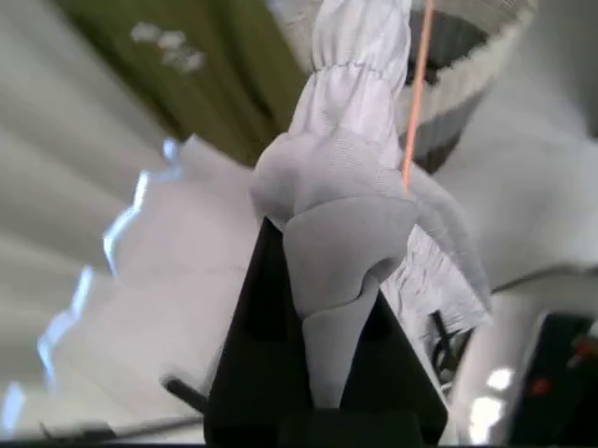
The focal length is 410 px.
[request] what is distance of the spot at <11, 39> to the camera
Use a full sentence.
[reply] The distance between the lens and the spot at <11, 39> is 87.3 centimetres.
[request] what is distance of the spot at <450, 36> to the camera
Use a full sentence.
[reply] The distance between the lens and the spot at <450, 36> is 101.4 centimetres.
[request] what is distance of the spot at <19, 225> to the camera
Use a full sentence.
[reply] The distance between the lens and the spot at <19, 225> is 105.2 centimetres.
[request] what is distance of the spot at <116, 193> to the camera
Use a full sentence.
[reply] The distance between the lens and the spot at <116, 193> is 133.5 centimetres.
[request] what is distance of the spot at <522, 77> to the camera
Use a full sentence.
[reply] The distance between the lens and the spot at <522, 77> is 122.4 centimetres.
